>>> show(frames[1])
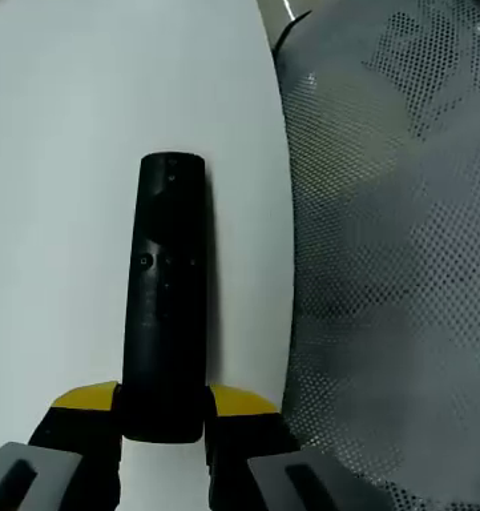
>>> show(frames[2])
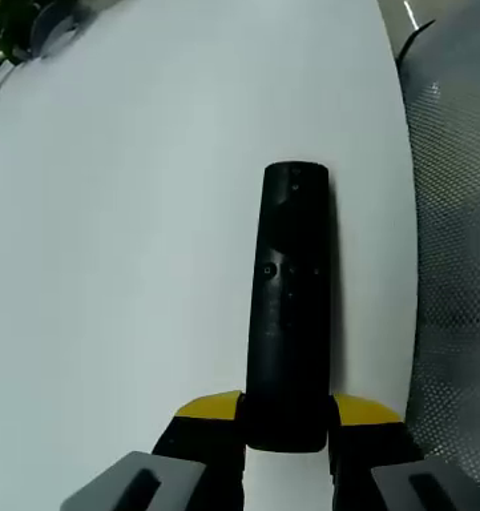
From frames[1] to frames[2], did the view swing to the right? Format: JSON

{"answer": "no"}

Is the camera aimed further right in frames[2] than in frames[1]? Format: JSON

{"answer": "no"}

